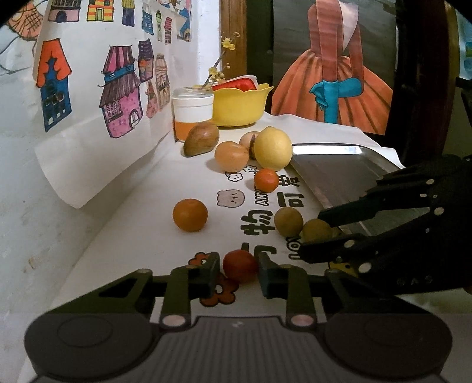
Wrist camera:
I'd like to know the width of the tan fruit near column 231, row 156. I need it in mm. About 48 millimeters, judging by the image.
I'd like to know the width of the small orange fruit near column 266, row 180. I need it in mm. About 30 millimeters, judging by the image.
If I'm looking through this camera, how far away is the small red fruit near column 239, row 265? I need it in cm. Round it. Roughly 15 centimeters.
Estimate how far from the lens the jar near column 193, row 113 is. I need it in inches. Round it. About 15 inches.
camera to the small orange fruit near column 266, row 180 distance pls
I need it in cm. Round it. Around 25 centimeters.
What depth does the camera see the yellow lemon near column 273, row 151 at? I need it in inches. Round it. Looks like 11 inches.
